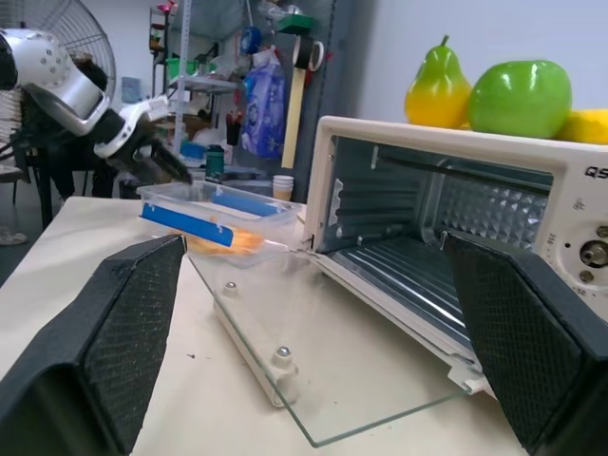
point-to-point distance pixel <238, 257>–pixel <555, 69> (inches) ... 15.0
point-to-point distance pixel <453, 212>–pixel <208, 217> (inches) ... 12.6
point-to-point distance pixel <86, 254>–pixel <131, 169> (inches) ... 5.1
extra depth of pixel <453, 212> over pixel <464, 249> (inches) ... 16.2
